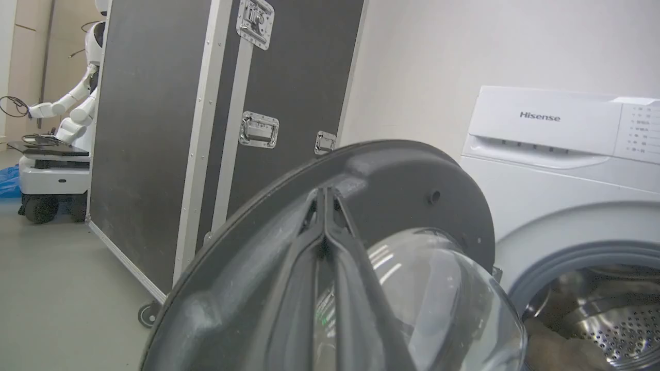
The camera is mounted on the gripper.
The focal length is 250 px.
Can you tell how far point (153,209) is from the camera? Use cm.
about 78.6 cm

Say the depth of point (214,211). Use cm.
about 75.8 cm

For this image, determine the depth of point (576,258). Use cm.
about 38.1 cm

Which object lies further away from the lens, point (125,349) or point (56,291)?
point (56,291)

